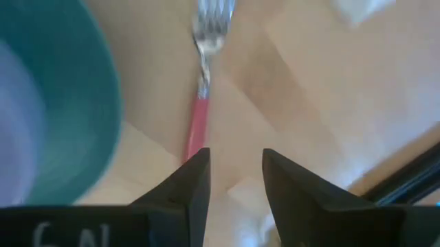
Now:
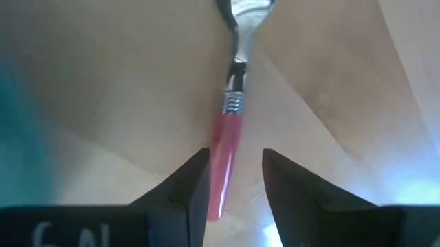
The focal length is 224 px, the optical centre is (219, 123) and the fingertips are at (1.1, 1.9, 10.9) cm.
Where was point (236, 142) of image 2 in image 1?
[204, 123]
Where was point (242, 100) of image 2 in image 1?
[208, 90]
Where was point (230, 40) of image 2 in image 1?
[198, 61]
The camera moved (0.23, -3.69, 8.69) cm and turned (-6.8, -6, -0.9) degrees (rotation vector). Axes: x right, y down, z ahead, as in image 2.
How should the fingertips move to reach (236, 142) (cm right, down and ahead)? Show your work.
Match in image 1: (204, 123)
Lens distortion: small
Corrected for the turn = (204, 123) rotated by (6.8, 6, 0.9) degrees = (228, 96)
Shift in y = 96 - 142 = -46 px
Pixels from centre = 96 - 123 = -27 px
Depth = (focal length · move down - pixels from centre · move ahead) / shift = (224 · (-3.69) - (-27) · 8.69) / (-46) = (-826.56 - (-234.63)) / (-46) = -591.93 / (-46) = 12.9 cm
Right of the camera = (x - centre x) · depth / focal length = (236 - 219) · 12.9 / 224 = 1.0 cm
Down from the camera = (y - centre y) · depth / focal length = (142 - 123) · 12.9 / 224 = 1.1 cm
Offset = (right, down, depth) - fingertips = (1.0, 1.1, 12.9) - (1.1, 1.9, 10.9) = (-0.1, -0.8, 2.0) cm
If I closed now, would that point be between the fingertips? no
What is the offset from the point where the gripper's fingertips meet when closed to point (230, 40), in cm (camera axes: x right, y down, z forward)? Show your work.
Match in image 1: (198, 61)
Lens distortion: small
Corrected for the turn = (198, 61) rotated by (6.8, 6, 0.9) degrees = (222, 31)
Shift in y = 31 - 40 = -9 px, too small to triangulate
Depth by eye ≈ 9.3 cm
Right of the camera = (x - centre x) · depth / focal length = (230 - 219) · 9.3 / 224 = 0.5 cm
Down from the camera = (y - centre y) · depth / focal length = (40 - 123) · 9.3 / 224 = -3.4 cm
Offset = (right, down, depth) - fingertips = (0.5, -3.4, 9.3) - (1.1, 1.9, 10.9) = (-0.6, -5.3, -1.6) cm
If I closed now, would that point be between the fingertips? no
